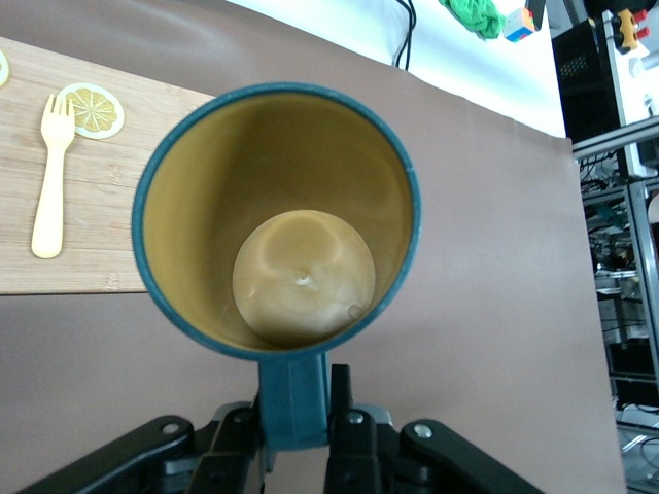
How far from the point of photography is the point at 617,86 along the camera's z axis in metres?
1.643

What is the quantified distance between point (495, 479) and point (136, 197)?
0.350 ft

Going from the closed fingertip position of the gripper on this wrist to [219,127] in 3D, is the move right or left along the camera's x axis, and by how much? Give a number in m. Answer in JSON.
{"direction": "left", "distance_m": 0.020}

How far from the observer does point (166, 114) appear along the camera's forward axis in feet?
1.481

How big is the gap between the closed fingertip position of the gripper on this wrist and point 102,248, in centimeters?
32.3

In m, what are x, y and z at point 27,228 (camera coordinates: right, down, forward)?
(-0.277, -0.020, 0.359)

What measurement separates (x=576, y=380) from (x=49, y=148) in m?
1.129

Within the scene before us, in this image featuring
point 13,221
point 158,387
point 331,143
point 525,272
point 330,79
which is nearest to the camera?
point 331,143

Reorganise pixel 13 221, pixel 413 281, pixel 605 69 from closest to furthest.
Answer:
pixel 13 221
pixel 413 281
pixel 605 69

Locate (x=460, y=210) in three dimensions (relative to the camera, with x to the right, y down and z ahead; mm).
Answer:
(253, -81, 787)

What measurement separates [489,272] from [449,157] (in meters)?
0.246

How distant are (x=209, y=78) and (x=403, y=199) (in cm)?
47.5

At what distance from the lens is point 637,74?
1.737 metres

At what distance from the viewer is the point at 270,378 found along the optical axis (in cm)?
11.4

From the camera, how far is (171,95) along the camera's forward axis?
1.506 feet

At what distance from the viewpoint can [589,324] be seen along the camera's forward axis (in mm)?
1061

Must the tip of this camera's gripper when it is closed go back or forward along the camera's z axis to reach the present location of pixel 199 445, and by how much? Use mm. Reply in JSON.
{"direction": "back", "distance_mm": 52}

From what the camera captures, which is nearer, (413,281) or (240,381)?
(240,381)

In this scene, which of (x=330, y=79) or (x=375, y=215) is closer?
(x=375, y=215)

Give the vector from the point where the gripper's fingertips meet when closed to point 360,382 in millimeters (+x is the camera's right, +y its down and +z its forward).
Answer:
(51, 127, 411)

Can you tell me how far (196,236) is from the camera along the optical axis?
122mm

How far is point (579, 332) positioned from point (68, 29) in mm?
1176

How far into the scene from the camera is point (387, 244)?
12.6cm

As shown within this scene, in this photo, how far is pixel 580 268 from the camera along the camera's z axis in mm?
1076

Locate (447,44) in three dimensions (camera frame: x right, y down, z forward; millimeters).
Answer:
(247, -445, 853)

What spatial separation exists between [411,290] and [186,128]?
1.968 ft

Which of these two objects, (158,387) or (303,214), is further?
(158,387)
